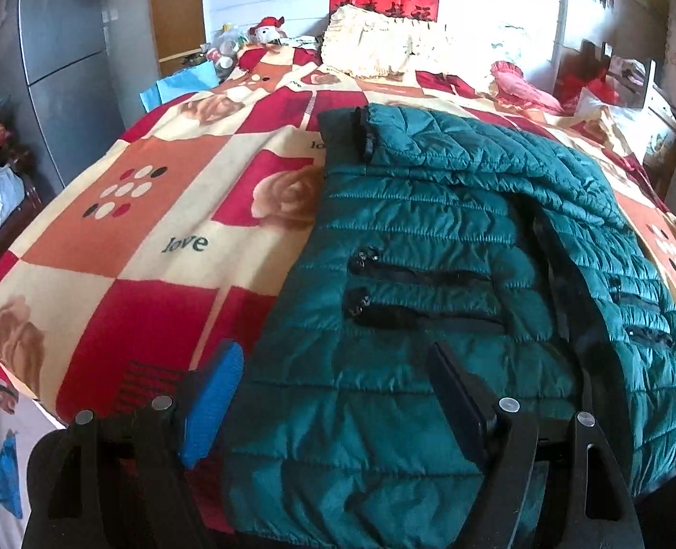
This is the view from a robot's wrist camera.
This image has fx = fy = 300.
**Question:** Estimate the distance from the camera to the plush toy at x=268, y=29. A rough figure will do.
**Answer:** 94 cm

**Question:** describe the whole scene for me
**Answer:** A teal quilted garment with black zips lies partly folded on a bed covered by a red, orange and cream blanket. Two black grippers, one with a blue finger pad, reach in from the bottom edge. Pillows, a soft toy and assorted bags and clutter sit around the far end of the bed.

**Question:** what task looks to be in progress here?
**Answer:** Probably folding clothing on a bed

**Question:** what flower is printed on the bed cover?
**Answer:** Roses

